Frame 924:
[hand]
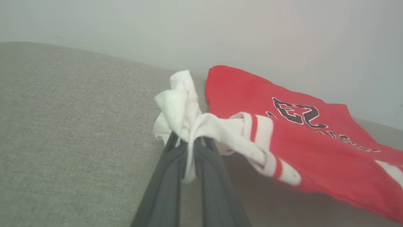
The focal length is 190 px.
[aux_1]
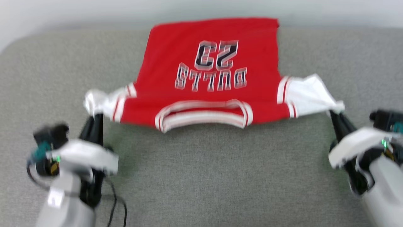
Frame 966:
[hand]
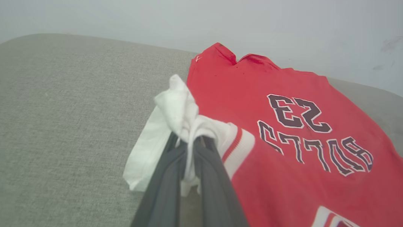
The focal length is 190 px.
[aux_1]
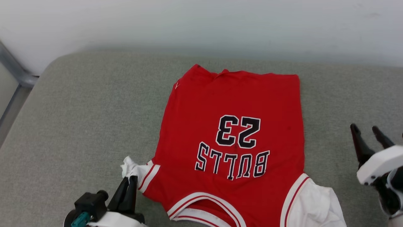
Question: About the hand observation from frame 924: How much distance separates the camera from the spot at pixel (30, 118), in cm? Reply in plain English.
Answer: About 17.7 centimetres from the camera.

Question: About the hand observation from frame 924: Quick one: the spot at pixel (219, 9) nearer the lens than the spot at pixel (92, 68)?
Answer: No

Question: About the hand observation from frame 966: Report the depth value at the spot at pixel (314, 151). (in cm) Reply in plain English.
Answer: Close to 24.0 centimetres.

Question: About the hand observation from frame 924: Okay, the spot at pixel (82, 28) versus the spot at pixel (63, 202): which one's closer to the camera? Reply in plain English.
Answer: The spot at pixel (63, 202) is closest.

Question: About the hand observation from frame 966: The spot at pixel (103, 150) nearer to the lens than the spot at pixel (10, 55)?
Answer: Yes

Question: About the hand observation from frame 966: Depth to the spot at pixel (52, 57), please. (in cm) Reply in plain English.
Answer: Close to 29.5 centimetres.

